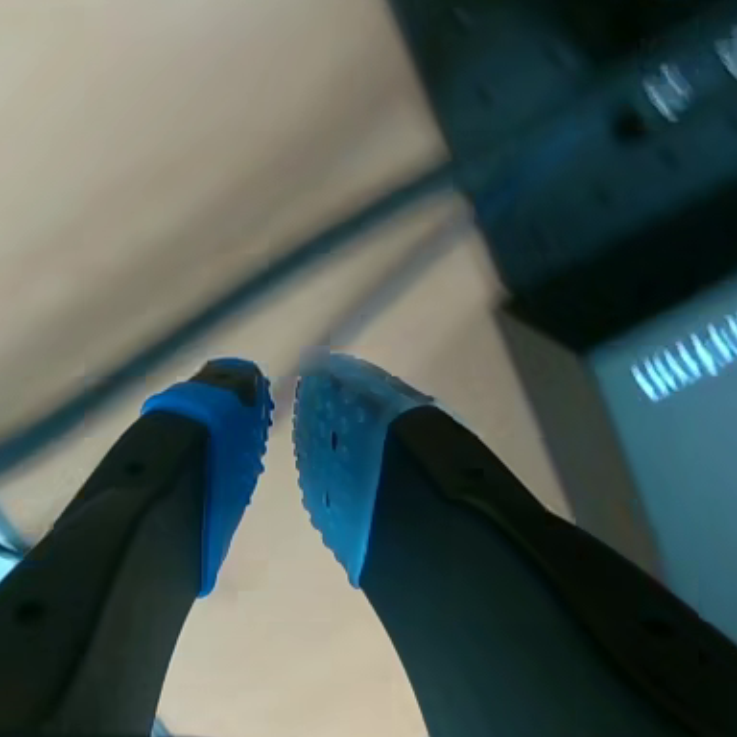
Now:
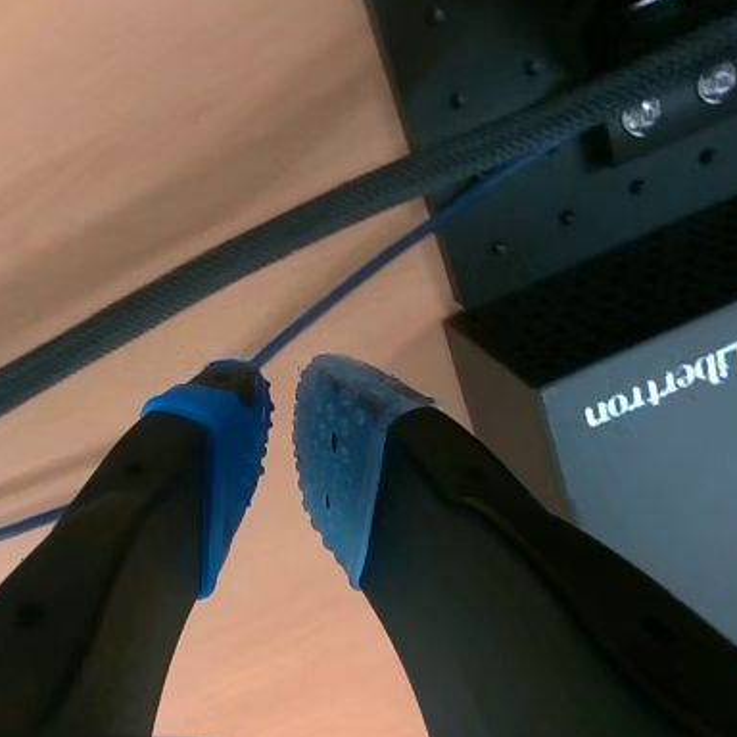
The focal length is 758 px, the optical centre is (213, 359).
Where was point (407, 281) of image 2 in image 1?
[452, 270]
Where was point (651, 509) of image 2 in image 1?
[712, 472]
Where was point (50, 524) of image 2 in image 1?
hidden
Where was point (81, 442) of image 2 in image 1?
hidden
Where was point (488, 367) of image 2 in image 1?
[539, 347]
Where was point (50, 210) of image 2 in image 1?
[111, 233]
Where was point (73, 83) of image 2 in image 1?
[124, 114]
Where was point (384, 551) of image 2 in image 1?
on the gripper
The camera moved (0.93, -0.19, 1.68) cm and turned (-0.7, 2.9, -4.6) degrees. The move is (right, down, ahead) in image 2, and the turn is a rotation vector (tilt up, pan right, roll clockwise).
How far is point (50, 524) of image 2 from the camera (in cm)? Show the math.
Same point in image 1: hidden, so can't triangulate
Depth: about 33.0 cm
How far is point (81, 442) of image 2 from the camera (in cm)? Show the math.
Same point in image 1: hidden, so can't triangulate
Depth: about 31.9 cm
